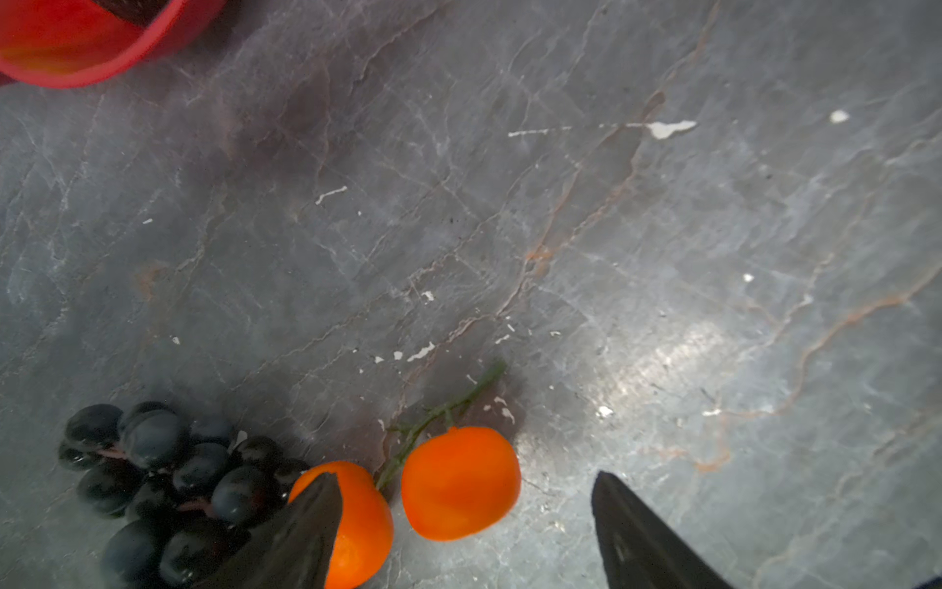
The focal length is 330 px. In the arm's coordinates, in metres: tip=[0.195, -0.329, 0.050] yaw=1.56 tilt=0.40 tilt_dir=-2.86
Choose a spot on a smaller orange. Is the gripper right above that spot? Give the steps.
Smaller orange: at (462, 469)
Spot straight below the gripper: (470, 461)
Offset right in the picture ≈ -0.002 m
Offset up in the picture ≈ -0.002 m
Picture right, in the arm's axes = (cos(yaw), sin(yaw)) = (cos(1.56), sin(1.56)) = (0.011, 1.000)
Picture up, in the arm's axes = (-sin(yaw), cos(yaw)) = (-1.000, 0.011)
Move = offset right × picture right + offset up × picture up = -0.002 × (0.011, 1.000) + (-0.002) × (-1.000, 0.011) = (0.002, -0.002) m
Goal = tip + move = (0.195, -0.329) + (0.002, -0.002) = (0.197, -0.331) m
Distance to move = √(0.002² + (-0.002)²) = 0.003 m
Lined up (within 0.02 m)? 0.003 < 0.02, so yes
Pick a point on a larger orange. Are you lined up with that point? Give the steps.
Larger orange: at (364, 532)
Spot straight below the gripper: (470, 461)
Offset right in the picture ≈ -0.038 m
Offset up in the picture ≈ -0.027 m
Picture right, in the arm's axes = (cos(yaw), sin(yaw)) = (cos(1.56), sin(1.56)) = (0.011, 1.000)
Picture up, in the arm's axes = (-sin(yaw), cos(yaw)) = (-1.000, 0.011)
Move = offset right × picture right + offset up × picture up = -0.038 × (0.011, 1.000) + (-0.027) × (-1.000, 0.011) = (0.027, -0.038) m
Goal = tip + move = (0.195, -0.329) + (0.027, -0.038) = (0.222, -0.367) m
Distance to move = √(0.027² + (-0.038)²) = 0.047 m
Lined up (within 0.02 m)? 0.047 ≥ 0.02, so no
